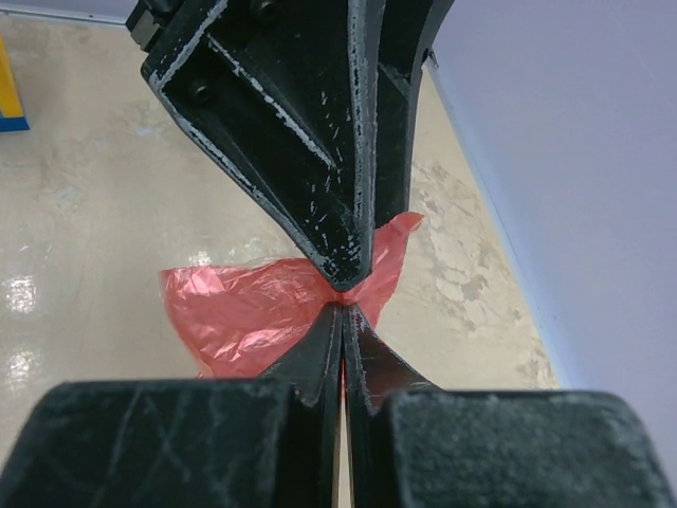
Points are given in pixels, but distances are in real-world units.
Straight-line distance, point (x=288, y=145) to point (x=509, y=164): 57 cm.
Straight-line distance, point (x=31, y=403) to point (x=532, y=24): 71 cm.
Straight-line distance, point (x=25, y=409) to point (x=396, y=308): 36 cm.
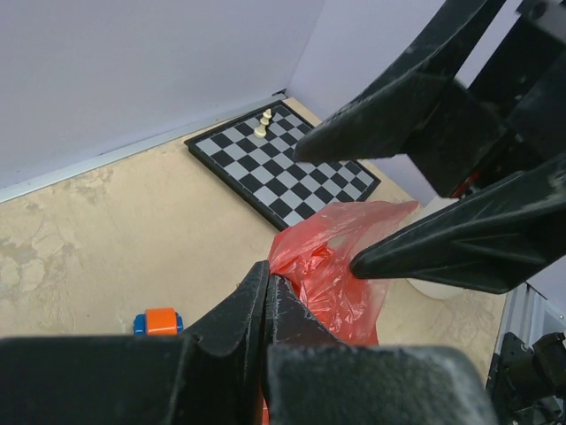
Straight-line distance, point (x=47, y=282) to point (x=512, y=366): 74 cm.
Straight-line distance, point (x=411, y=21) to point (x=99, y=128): 64 cm.
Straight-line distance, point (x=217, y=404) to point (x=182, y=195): 56 cm.
